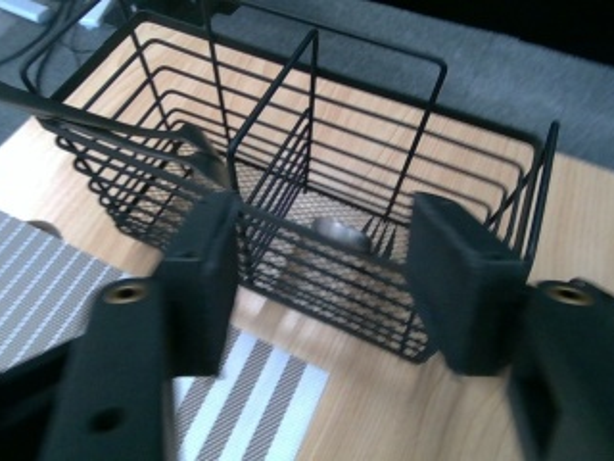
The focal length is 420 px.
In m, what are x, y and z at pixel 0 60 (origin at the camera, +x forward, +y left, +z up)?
(1.256, 0.947, 0.525)

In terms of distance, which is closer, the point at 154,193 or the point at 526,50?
the point at 154,193

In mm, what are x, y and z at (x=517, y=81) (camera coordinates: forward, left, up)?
(1282, -642, 455)

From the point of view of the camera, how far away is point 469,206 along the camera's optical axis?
1.013ft

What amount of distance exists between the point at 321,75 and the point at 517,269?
149 mm

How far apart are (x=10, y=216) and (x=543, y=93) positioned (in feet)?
4.590

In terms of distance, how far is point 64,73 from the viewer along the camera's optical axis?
123.5 cm

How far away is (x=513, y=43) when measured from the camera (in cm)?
136.5

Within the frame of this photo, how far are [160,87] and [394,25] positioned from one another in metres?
1.248

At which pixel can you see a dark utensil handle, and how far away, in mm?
[6,91], 155 mm

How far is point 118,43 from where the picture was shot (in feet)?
0.668

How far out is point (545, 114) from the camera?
4.015ft

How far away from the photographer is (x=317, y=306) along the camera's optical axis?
258mm

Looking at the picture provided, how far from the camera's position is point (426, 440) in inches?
9.20

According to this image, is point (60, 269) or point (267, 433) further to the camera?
point (60, 269)

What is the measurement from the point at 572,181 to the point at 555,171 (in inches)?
0.55

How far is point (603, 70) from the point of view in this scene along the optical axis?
1.316m

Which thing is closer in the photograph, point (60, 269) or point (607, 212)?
point (60, 269)
